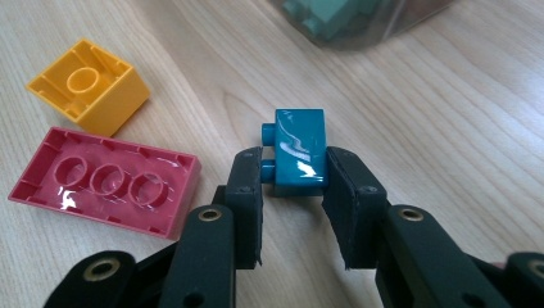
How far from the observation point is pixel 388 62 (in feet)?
0.461

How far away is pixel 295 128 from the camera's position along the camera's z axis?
0.093 m

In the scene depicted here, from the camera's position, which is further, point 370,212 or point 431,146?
point 431,146

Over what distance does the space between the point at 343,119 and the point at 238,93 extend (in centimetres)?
5.1

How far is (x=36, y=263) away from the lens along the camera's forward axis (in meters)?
0.105

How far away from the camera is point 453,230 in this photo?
0.106m

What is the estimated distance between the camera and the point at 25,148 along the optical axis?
12.6 centimetres

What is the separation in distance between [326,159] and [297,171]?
0.034ft

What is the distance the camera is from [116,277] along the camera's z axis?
0.173ft

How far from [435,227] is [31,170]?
0.137m

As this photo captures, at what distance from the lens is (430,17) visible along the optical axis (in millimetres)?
152

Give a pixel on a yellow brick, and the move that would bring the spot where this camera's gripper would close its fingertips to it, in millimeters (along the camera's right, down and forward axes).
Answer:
(90, 86), offset (-86, -35, 6)

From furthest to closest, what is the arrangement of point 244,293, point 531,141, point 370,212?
point 531,141 > point 244,293 > point 370,212

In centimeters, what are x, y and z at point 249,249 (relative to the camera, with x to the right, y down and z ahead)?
(-0.6, 2.6, 7.5)

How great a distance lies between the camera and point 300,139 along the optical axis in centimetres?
9.2

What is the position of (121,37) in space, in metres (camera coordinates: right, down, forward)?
(-0.082, -0.064, 0.152)

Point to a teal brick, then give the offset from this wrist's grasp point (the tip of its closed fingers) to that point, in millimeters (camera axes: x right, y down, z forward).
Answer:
[298,153], offset (0, -7, -22)

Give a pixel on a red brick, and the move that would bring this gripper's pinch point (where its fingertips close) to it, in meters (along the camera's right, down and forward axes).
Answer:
(107, 184), offset (-0.073, 0.005, -0.004)

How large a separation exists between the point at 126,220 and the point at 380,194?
3.51 inches
